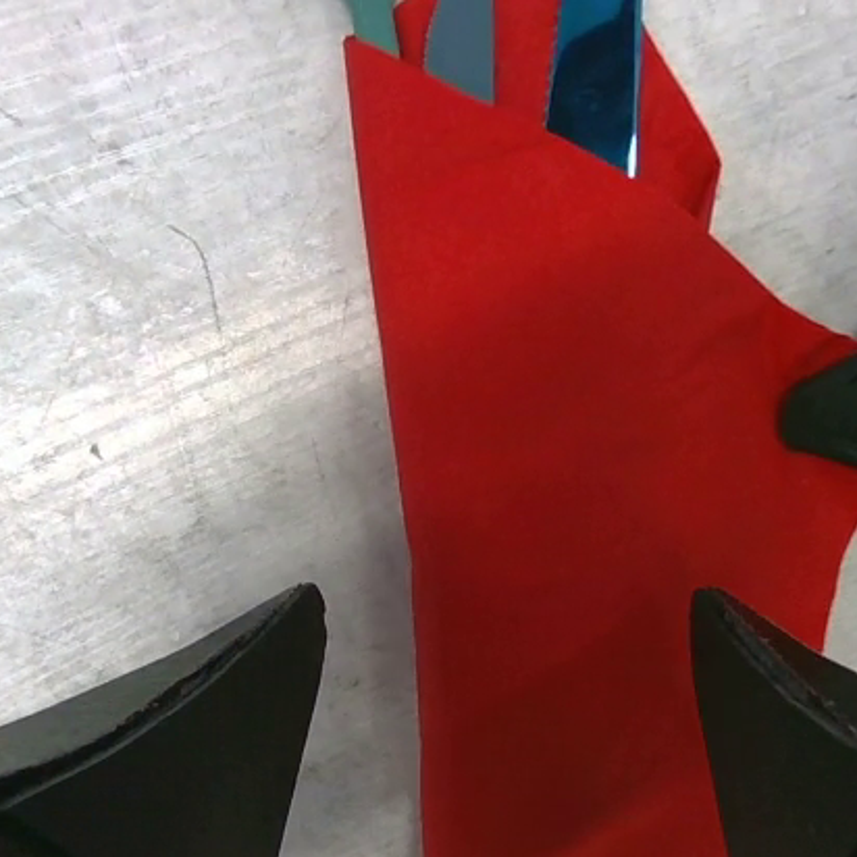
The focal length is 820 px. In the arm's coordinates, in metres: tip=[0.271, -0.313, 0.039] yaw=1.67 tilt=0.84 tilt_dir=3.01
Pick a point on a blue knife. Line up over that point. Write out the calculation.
Blue knife: pixel (598, 46)
Spot straight below the gripper: (496, 591)
Offset right in the picture ≈ 0.020 m
Offset up in the picture ≈ 0.106 m
Picture right, in the arm's axes = (cos(yaw), sin(yaw)) = (cos(1.67), sin(1.67)) = (-0.099, 0.995)
Picture up, in the arm's axes = (-sin(yaw), cos(yaw)) = (-0.995, -0.099)
Move = offset right × picture right + offset up × picture up = 0.020 × (-0.099, 0.995) + 0.106 × (-0.995, -0.099) = (-0.107, 0.009) m
Goal = tip + move = (0.271, -0.313) + (-0.107, 0.009) = (0.164, -0.304) m
Distance to move = √((-0.107)² + 0.009²) = 0.107 m
Lined up before the move (within 0.02 m)? 0.107 ≥ 0.02, so no
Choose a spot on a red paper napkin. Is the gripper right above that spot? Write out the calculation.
Red paper napkin: pixel (589, 365)
Spot straight below the gripper: (496, 591)
Offset right in the picture ≈ 0.017 m
Offset up in the picture ≈ 0.043 m
Picture right, in the arm's axes = (cos(yaw), sin(yaw)) = (cos(1.67), sin(1.67)) = (-0.099, 0.995)
Picture up, in the arm's axes = (-sin(yaw), cos(yaw)) = (-0.995, -0.099)
Move = offset right × picture right + offset up × picture up = 0.017 × (-0.099, 0.995) + 0.043 × (-0.995, -0.099) = (-0.044, 0.013) m
Goal = tip + move = (0.271, -0.313) + (-0.044, 0.013) = (0.227, -0.300) m
Distance to move = √((-0.044)² + 0.013²) = 0.046 m
Lined up (within 0.02 m)? 0.046 ≥ 0.02, so no
